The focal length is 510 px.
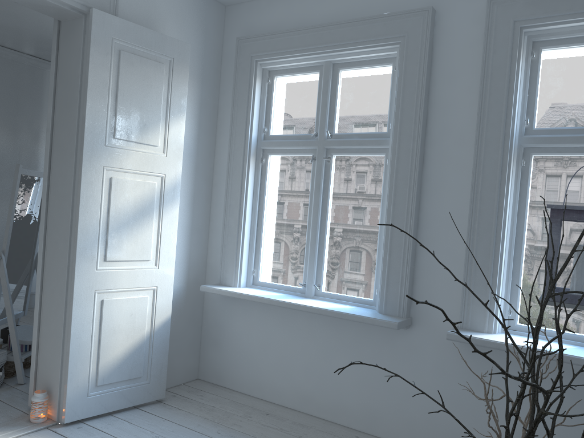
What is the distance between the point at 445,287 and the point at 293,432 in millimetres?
1238

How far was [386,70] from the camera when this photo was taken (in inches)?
124

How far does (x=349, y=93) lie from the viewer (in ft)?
10.8

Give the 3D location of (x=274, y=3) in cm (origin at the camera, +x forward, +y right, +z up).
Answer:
(354, -13, 158)

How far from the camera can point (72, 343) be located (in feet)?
9.33

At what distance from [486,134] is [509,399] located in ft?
6.37

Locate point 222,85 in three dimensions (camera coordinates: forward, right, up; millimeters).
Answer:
(3779, -518, 1069)

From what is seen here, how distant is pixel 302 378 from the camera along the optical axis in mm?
3347

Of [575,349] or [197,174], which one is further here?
[197,174]

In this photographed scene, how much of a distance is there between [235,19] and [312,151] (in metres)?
1.21

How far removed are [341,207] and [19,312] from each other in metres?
2.56

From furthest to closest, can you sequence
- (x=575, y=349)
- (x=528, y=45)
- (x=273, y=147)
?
(x=273, y=147), (x=528, y=45), (x=575, y=349)

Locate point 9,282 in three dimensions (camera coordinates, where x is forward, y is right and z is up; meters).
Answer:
(3.60, -2.01, -0.39)

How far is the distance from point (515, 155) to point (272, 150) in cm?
161

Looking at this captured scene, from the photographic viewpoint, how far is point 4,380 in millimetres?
3497

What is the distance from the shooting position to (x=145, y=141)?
3091mm

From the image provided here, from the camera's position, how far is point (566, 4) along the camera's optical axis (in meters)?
2.50

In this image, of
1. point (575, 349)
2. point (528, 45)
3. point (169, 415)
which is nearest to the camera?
point (575, 349)

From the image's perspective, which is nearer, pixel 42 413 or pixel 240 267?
pixel 42 413

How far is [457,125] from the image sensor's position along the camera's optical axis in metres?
2.84

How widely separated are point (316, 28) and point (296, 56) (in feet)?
0.73

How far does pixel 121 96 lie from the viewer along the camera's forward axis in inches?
116
